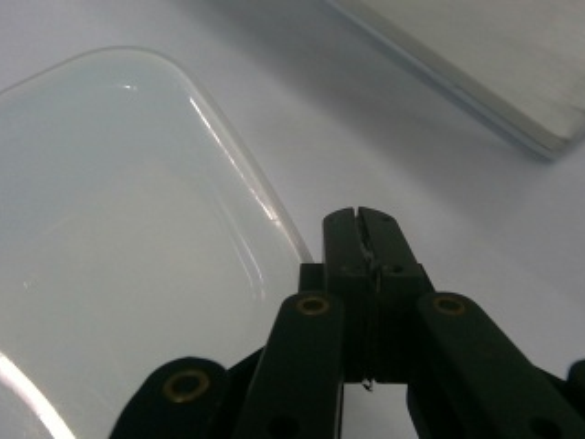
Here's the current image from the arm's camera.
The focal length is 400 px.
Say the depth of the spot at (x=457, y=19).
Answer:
approx. 17.3 cm
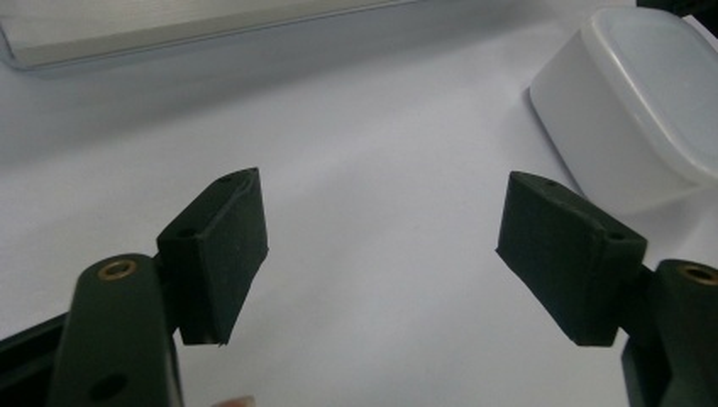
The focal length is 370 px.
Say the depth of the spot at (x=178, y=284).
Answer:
approx. 7.4 cm
